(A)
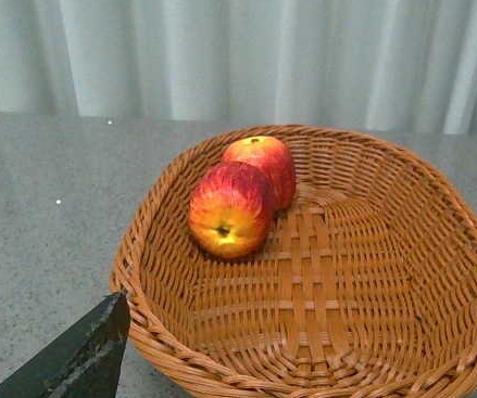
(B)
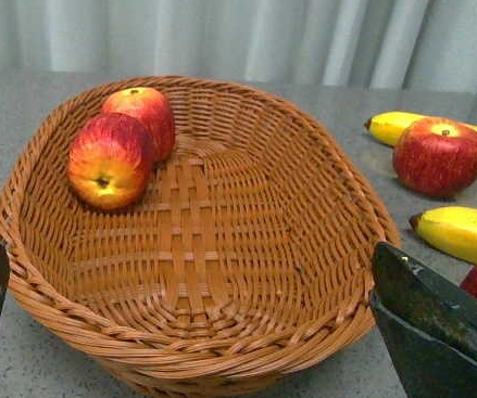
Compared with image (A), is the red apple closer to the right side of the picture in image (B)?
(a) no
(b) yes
a
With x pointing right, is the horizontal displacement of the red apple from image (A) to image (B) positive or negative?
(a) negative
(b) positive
a
